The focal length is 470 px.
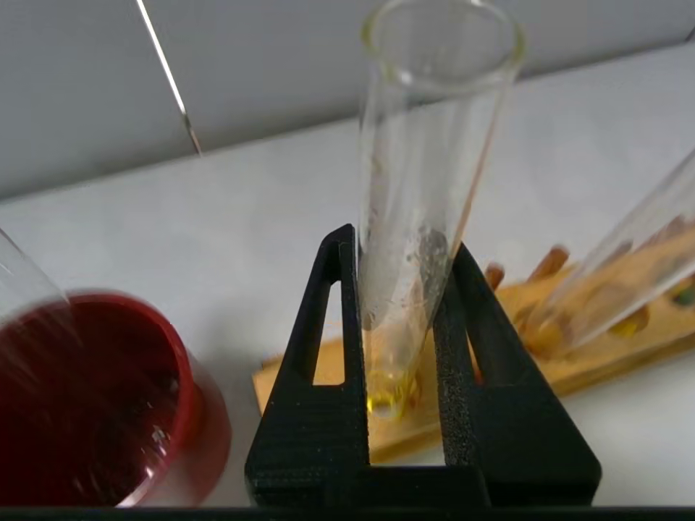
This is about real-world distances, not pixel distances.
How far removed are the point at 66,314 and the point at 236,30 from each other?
0.583ft

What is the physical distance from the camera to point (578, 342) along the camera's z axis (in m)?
0.162

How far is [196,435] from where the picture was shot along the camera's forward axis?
161 millimetres

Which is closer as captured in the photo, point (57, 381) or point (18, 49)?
point (57, 381)

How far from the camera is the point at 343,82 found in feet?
1.022

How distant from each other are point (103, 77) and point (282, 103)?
107 millimetres

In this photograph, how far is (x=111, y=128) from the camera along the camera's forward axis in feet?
0.945

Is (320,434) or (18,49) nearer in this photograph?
(320,434)

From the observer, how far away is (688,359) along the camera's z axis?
0.250 meters

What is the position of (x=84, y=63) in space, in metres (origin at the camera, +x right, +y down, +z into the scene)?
(-0.141, -0.106, 0.249)

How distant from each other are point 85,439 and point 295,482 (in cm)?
18.1

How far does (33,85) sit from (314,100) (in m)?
0.162

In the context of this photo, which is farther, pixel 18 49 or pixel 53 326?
pixel 18 49

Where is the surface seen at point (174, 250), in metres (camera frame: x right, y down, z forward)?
(-0.107, -0.007, 0.288)

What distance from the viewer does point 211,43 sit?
26.2 centimetres

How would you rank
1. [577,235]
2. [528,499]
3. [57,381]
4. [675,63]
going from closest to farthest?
1. [528,499]
2. [57,381]
3. [577,235]
4. [675,63]

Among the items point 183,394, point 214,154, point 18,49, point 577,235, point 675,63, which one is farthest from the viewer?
point 675,63

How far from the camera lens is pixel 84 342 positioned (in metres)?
0.182

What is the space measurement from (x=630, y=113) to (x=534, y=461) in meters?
0.355

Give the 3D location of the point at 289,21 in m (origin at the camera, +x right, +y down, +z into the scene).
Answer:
(-0.033, -0.137, 0.265)

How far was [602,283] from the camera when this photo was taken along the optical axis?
0.171m

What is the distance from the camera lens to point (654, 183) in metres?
0.308

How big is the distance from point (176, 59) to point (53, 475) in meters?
0.216
